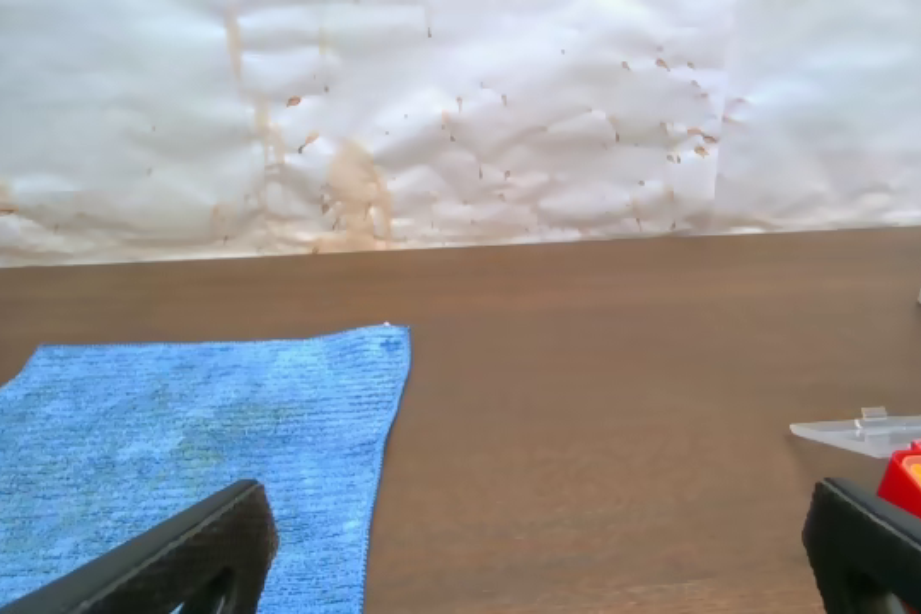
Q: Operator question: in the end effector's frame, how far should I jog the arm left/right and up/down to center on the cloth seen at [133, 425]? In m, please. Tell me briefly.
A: It's 0.275 meters to the left and 0.158 meters down.
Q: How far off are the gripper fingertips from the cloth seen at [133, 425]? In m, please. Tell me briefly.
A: The cloth seen at [133, 425] is 0.376 meters away.
